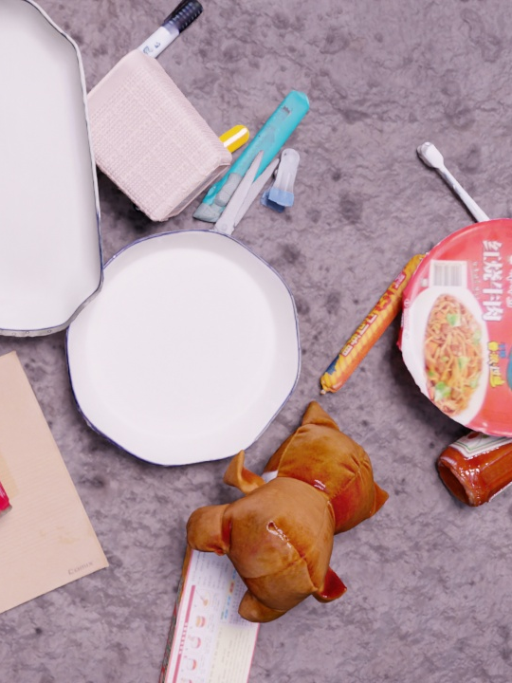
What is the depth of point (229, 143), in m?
0.773
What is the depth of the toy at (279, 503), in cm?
74.5
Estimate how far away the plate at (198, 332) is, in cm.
75.9
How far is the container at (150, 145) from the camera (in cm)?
72.3
